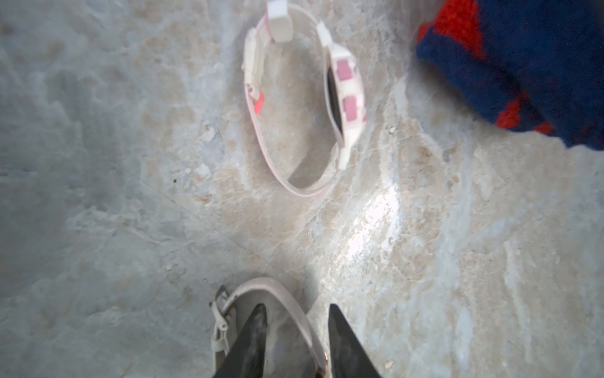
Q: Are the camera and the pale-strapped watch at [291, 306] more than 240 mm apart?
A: no
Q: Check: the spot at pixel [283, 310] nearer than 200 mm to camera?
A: yes
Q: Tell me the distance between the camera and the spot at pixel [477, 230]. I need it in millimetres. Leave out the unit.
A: 123
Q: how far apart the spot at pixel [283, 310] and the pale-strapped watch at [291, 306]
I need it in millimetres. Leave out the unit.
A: 8
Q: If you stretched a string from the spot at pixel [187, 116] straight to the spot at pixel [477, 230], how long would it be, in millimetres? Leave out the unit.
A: 165
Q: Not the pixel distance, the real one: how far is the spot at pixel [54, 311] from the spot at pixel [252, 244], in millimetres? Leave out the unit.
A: 87
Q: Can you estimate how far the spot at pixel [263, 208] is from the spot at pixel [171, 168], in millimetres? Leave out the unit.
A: 44
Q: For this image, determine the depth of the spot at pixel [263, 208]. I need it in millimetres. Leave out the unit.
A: 102
